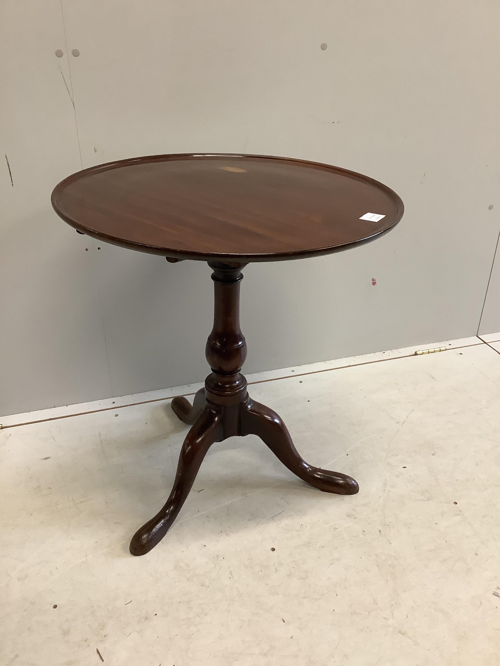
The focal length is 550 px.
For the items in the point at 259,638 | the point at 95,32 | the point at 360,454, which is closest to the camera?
the point at 259,638

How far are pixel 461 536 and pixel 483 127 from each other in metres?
1.38

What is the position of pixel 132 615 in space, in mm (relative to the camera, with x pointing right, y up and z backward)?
(-258, -623, -1216)

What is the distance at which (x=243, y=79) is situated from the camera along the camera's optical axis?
1608mm

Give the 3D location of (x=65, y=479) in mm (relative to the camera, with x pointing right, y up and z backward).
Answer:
(-530, -421, -1589)

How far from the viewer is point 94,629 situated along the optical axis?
1.19 m

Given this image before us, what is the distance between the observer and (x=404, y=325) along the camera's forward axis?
223 centimetres

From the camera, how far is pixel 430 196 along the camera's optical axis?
6.54 ft

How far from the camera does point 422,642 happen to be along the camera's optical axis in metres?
1.18

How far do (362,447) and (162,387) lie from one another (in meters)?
0.73

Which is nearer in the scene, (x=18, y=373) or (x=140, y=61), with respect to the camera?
(x=140, y=61)

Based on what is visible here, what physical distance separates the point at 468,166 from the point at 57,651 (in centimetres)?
193

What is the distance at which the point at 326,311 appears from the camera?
6.77ft

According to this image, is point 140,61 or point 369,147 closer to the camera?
point 140,61

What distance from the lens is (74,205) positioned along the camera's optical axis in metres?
1.12

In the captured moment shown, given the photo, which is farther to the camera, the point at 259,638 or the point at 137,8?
the point at 137,8

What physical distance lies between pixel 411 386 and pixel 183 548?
1067 mm

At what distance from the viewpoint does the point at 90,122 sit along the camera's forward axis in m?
1.52

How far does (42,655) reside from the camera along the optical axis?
44.8 inches

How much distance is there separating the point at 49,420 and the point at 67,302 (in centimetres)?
41

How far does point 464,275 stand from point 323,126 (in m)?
0.89

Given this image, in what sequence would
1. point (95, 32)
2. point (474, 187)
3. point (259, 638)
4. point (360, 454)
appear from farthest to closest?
point (474, 187) > point (360, 454) > point (95, 32) > point (259, 638)

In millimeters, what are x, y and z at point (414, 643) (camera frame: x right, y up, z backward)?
(351, -664, -1179)
